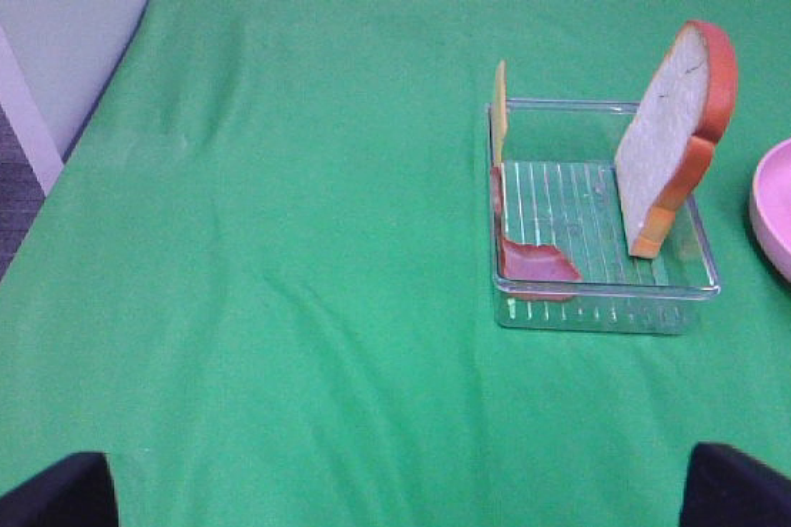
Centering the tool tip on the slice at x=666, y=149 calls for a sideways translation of 17.9 centimetres to the right.
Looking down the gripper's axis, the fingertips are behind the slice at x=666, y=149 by 36.3 centimetres.
